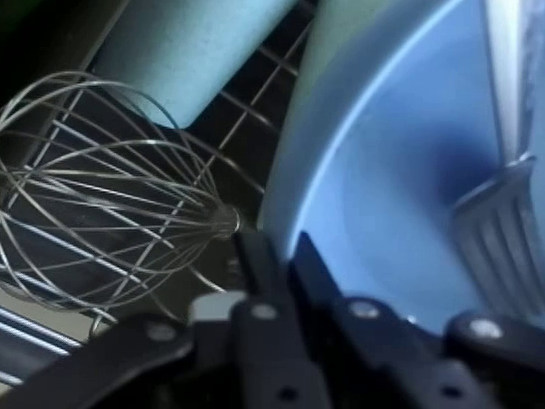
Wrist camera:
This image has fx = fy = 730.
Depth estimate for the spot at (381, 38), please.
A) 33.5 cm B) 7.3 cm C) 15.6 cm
C)
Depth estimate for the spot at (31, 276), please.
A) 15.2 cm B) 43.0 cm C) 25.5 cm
B)
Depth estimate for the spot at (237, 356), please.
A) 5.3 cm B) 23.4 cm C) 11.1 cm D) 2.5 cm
C)
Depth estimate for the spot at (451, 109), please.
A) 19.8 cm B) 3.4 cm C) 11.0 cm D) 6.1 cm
A)
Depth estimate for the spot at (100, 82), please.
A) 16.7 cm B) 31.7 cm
B)
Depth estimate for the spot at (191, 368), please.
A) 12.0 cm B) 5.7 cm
A)
